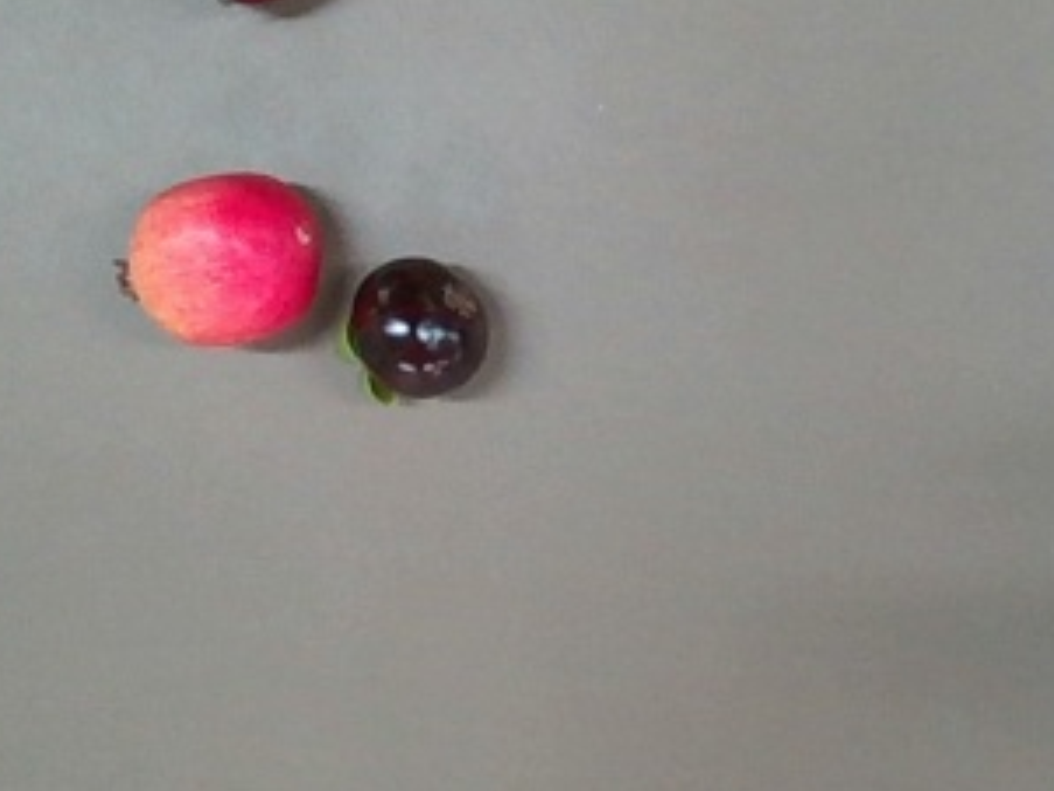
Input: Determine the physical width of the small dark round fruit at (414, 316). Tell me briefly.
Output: Probably around 2.3 inches.
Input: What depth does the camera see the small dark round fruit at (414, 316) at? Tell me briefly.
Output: Somewhere near 22.4 inches.
